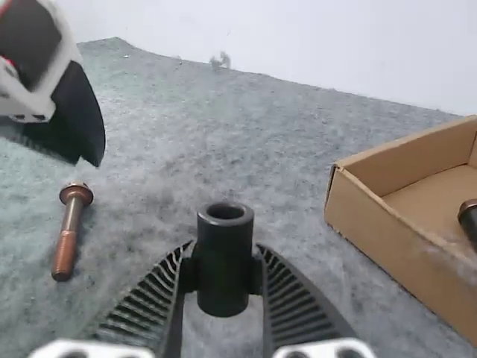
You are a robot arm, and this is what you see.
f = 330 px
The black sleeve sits 0.110m from the camera.
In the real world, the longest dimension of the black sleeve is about 0.040m.
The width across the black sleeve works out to 0.020m.
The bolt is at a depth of 0.191m.
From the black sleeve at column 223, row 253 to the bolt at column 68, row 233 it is 0.124m.
